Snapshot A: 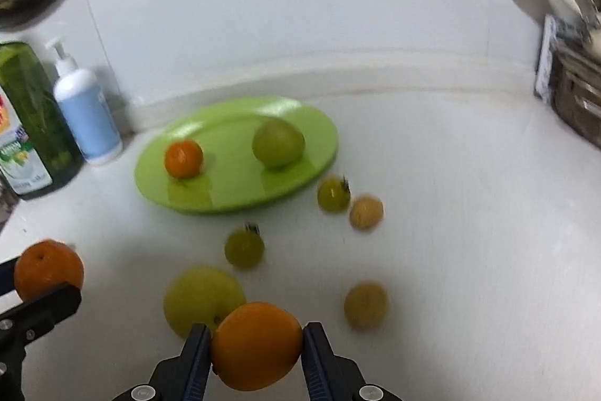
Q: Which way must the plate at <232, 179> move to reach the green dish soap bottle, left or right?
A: Left
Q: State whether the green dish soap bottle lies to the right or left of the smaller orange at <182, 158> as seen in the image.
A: Left
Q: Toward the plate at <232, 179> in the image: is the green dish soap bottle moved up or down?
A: Down
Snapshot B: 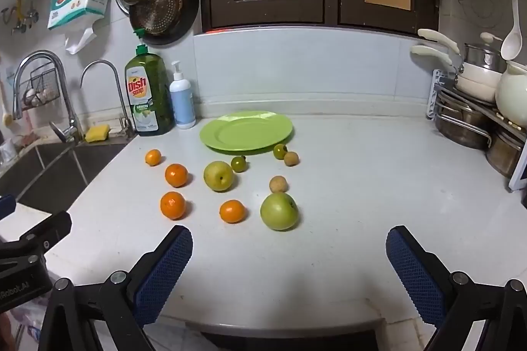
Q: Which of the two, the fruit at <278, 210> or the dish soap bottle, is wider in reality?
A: The dish soap bottle
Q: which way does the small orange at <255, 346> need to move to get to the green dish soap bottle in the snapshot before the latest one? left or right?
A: Left
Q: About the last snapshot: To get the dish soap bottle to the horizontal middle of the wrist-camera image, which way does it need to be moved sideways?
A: Right
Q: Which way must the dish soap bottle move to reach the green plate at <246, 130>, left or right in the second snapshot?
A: Right
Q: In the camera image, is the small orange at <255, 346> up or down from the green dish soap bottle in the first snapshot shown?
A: Down
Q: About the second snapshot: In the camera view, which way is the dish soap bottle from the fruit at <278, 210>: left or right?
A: Left
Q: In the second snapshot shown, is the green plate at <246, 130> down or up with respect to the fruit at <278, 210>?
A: Up
